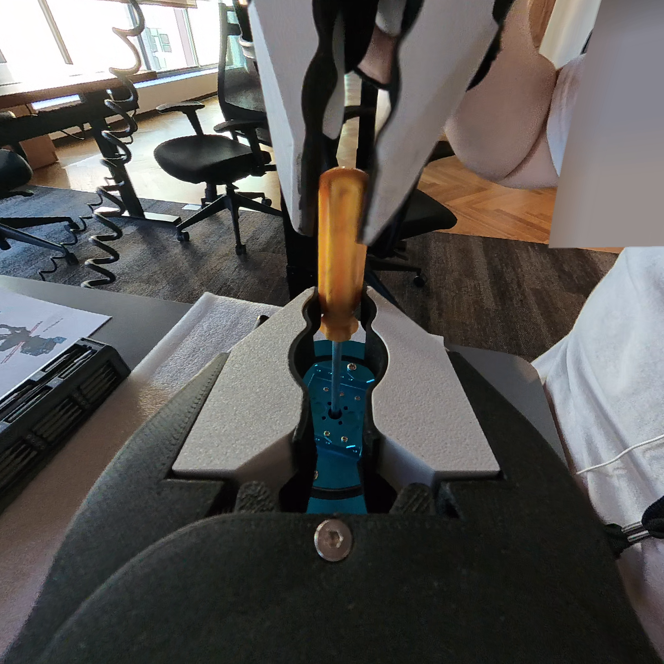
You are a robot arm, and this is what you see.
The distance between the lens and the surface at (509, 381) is 0.292 metres.
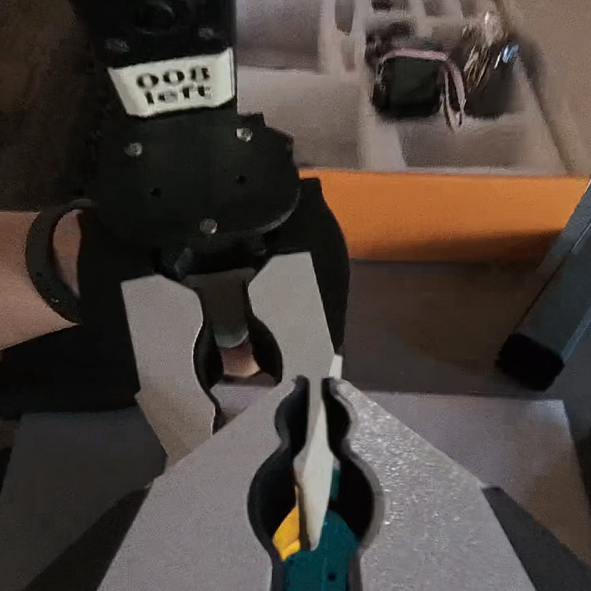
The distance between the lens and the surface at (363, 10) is 0.619 metres.
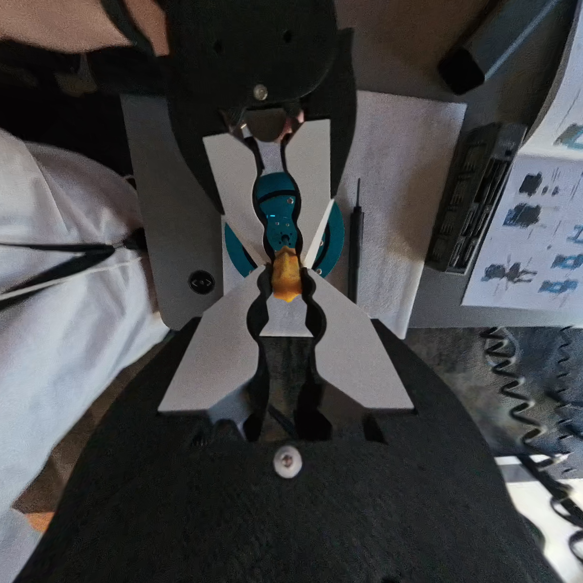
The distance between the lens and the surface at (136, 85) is 0.247 metres.
